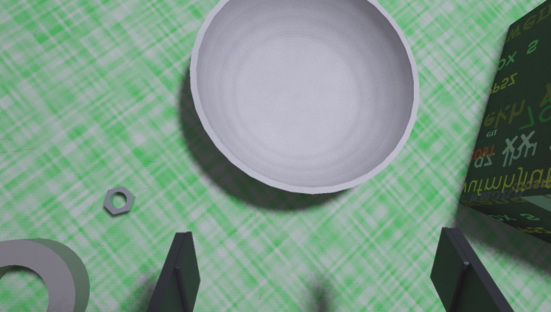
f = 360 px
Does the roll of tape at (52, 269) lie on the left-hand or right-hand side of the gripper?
Left.
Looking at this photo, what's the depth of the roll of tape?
0.162 m.
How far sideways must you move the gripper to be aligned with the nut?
Left 0.098 m.
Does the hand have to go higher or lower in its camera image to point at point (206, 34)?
Up.
